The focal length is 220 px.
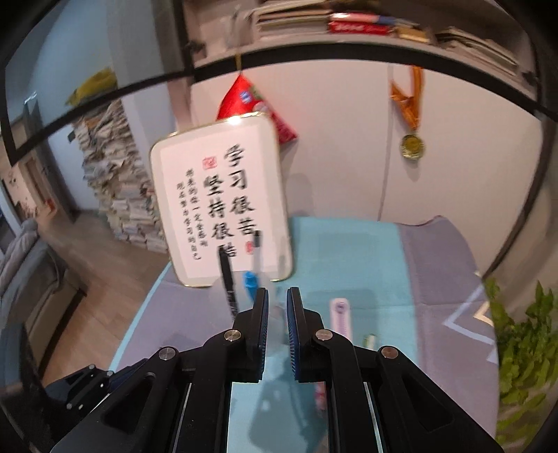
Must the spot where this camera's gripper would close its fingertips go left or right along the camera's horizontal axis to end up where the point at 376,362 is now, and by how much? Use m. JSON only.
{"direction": "right", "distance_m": 0.036}

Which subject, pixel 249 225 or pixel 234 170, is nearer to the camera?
pixel 234 170

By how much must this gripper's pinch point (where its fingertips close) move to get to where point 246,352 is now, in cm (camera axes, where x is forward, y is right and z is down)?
(-5.5, -1.3, 0.8)

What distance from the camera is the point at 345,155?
496mm

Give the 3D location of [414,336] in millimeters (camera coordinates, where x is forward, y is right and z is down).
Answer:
(219, 181, 130)

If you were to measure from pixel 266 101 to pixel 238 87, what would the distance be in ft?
0.270

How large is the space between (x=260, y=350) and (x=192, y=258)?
0.273 m

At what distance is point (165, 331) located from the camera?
0.277 m

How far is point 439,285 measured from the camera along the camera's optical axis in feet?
0.863

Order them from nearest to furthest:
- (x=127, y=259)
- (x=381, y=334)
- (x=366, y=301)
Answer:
(x=381, y=334), (x=366, y=301), (x=127, y=259)

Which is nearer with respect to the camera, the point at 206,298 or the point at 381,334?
the point at 381,334

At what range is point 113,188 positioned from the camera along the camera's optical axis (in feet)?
3.259

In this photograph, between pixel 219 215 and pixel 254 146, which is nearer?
pixel 254 146

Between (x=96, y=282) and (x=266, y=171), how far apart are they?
1560 millimetres

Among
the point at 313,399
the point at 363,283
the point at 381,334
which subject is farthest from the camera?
the point at 363,283

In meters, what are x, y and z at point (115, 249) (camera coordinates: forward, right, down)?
(1.329, -1.258, 0.090)

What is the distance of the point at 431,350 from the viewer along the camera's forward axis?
0.198 m

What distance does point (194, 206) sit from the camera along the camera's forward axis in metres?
0.292

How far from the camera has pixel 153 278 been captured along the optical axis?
1066 millimetres

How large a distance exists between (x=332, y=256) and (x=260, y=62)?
1.586 ft

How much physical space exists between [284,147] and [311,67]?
0.747ft

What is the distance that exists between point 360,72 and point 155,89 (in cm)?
52.9

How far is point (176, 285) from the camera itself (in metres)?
0.341

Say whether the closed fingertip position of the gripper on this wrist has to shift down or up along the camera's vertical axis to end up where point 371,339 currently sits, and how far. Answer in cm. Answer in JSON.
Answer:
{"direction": "down", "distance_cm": 9.0}

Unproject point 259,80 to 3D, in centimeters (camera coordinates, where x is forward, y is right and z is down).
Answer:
(41.5, -4.3, -37.9)

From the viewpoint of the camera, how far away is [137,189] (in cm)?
88.9

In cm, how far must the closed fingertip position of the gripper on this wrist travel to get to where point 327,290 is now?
19.0
